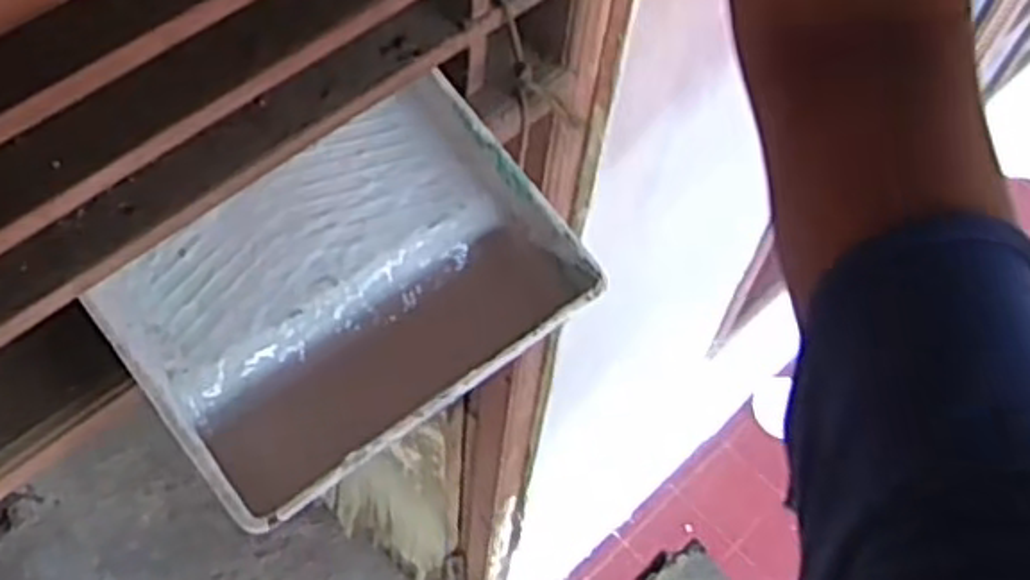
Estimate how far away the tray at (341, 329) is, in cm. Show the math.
Edge pixels: (163, 422), (523, 171)
Physical size ≈ 28.8 cm
Size in the image = √((523 − 163)² + (422 − 171)²) = 439 px
Focal length ≈ 1070 px
Distance = focal length × physical size ÷ size in the image = 1070 × 28.8 ÷ 439 = 70.2 cm
